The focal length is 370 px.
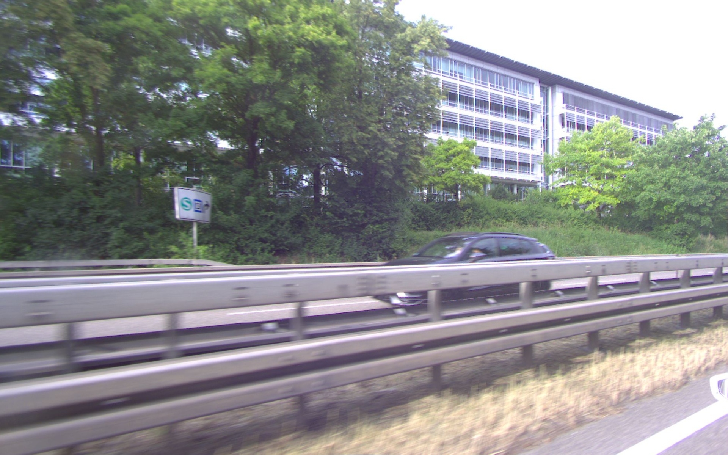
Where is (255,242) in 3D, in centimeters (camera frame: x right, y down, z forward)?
(-473, 48, 1585)

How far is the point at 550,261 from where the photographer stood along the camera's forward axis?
4.06m

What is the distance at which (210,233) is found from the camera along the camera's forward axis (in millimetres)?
15172

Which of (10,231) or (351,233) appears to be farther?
(351,233)

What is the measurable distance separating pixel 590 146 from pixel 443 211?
71.4 ft

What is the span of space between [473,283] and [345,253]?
14.9 metres

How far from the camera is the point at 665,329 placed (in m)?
5.77

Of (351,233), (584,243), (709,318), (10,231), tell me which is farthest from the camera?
(584,243)

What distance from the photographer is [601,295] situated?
15.4ft

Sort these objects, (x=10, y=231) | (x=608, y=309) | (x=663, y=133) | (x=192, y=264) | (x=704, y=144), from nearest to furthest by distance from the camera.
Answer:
(x=608, y=309), (x=192, y=264), (x=10, y=231), (x=704, y=144), (x=663, y=133)

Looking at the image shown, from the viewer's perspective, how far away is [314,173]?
2548cm

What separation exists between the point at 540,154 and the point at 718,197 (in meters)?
21.8

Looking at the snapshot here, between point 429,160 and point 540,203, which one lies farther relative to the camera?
point 540,203

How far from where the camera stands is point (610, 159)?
3840 cm

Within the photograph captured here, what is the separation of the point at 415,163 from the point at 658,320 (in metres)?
12.6

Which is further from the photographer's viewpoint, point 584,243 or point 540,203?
point 540,203

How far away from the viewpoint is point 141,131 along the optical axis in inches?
505

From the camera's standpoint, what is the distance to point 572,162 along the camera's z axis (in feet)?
130

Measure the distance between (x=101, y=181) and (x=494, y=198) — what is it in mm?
30672

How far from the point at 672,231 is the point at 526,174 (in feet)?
65.2

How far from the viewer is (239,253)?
609 inches

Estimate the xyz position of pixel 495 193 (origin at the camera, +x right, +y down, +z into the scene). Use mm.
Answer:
(13523, -3755, 39320)

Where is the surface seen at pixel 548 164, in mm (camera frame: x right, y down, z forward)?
(20650, -7205, 42362)
